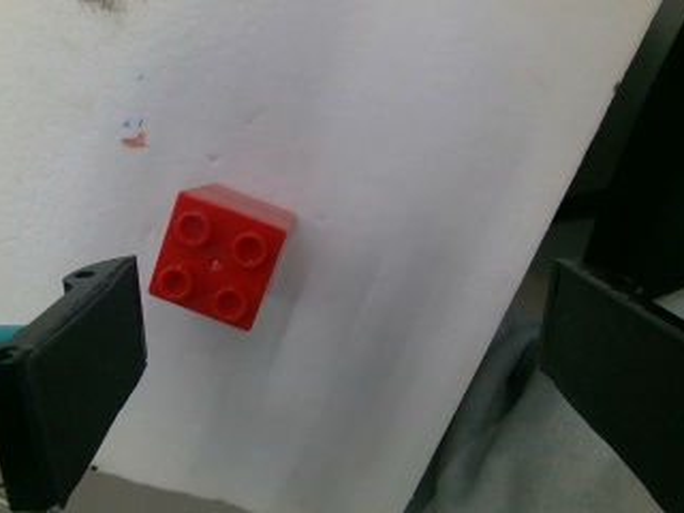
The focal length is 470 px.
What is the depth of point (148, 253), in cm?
16.6
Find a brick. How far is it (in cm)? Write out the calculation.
Position in the image: (221, 257)
Edge pixels: (168, 232), (273, 274)
Span in pixels = √((273 − 168)² + (274 − 232)²) = 113 px
Real span ≈ 3.1 cm
Depth = focal length × real span ÷ span in pixels = 470 × 3.1 ÷ 113 = 12.9 cm
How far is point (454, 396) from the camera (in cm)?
16.6
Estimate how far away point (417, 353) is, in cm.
16.4
